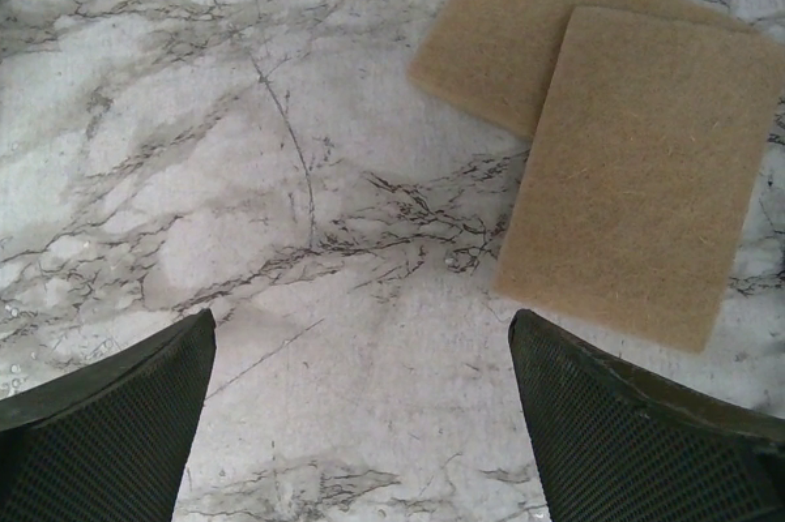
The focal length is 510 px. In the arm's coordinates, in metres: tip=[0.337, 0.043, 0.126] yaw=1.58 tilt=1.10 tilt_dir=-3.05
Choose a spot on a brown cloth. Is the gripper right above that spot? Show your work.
Brown cloth: at (632, 202)
Where the gripper would land: (395, 349)
Gap right in the image ≈ 0.113 m
Gap up in the image ≈ 0.064 m
Image right, in the arm's axes = (cos(yaw), sin(yaw)) = (cos(1.58), sin(1.58)) = (-0.009, 1.000)
Image up, in the arm's axes = (-sin(yaw), cos(yaw)) = (-1.000, -0.009)
Move = gap right × image right + gap up × image up = 0.113 × (-0.009, 1.000) + 0.064 × (-1.000, -0.009) = (-0.065, 0.112) m
Goal = tip + move = (0.337, 0.043) + (-0.065, 0.112) = (0.272, 0.155) m
Length of the move = √((-0.065)² + 0.112²) = 0.129 m
Lined up (within 0.02 m)? 0.129 ≥ 0.02, so no
